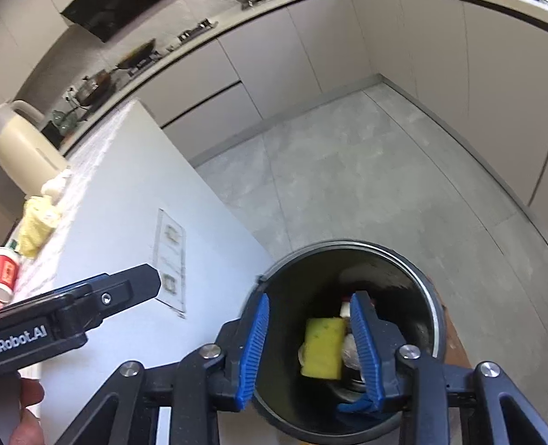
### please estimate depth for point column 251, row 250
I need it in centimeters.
Maybe 89.2 centimeters.

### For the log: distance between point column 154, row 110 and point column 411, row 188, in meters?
I'd say 1.547 meters.

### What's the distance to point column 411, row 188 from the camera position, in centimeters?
About 108.3 centimeters.

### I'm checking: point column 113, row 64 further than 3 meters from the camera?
no

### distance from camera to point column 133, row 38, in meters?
That's 1.523 meters.

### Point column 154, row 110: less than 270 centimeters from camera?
yes

